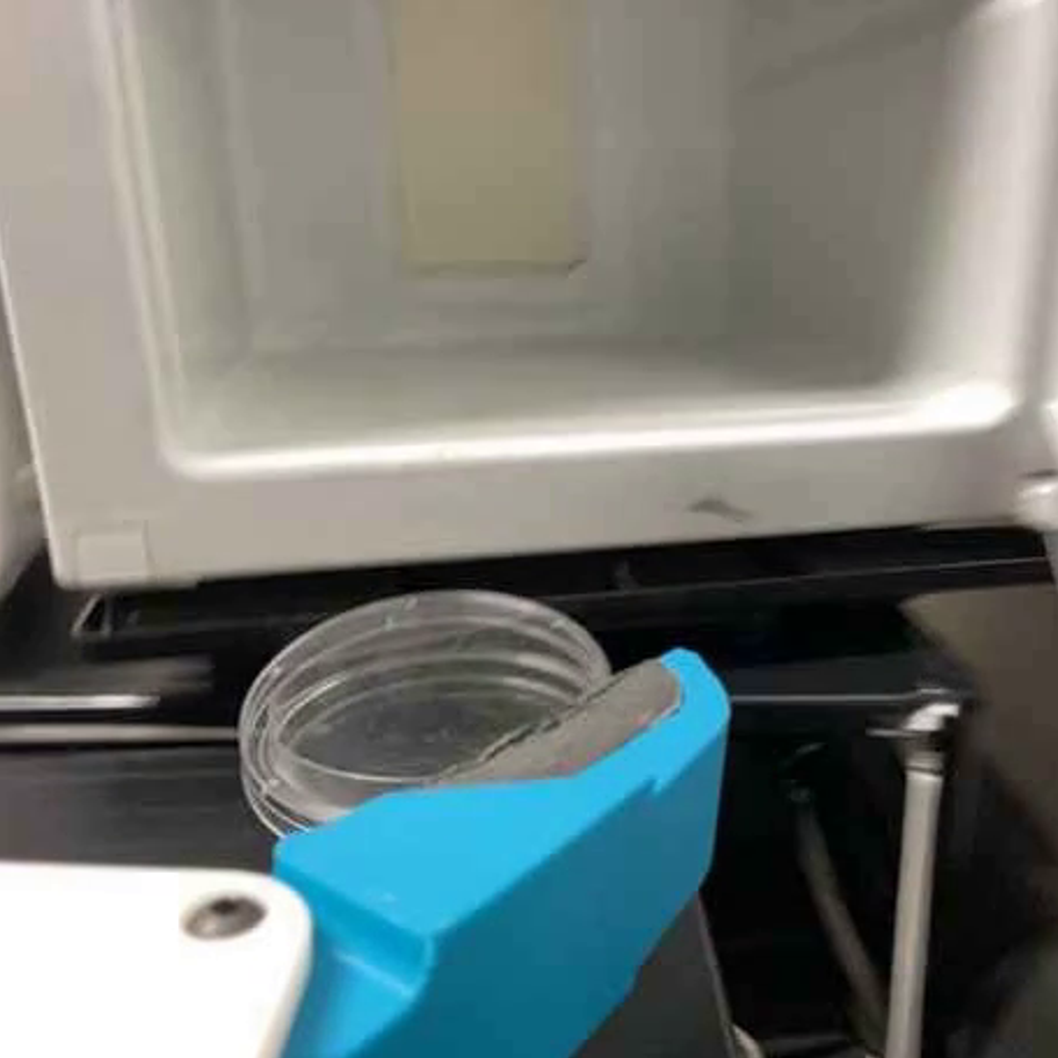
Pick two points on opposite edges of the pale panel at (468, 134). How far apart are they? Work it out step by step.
Real span ≈ 9.5 cm
Endpoints: (395, 134), (576, 134)
Span in pixels = 576 - 395 = 181 px
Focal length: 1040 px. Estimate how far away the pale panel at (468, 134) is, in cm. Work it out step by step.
Distance = focal length * real span / span in pixels = 1040 * 9.5 / 181 = 54.6 cm
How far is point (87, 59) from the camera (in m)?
0.26
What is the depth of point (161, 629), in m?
0.31
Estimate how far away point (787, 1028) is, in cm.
40.6
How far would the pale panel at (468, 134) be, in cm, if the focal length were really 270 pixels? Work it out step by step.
Distance = focal length * real span / span in pixels = 270 * 9.5 / 181 = 14.2 cm
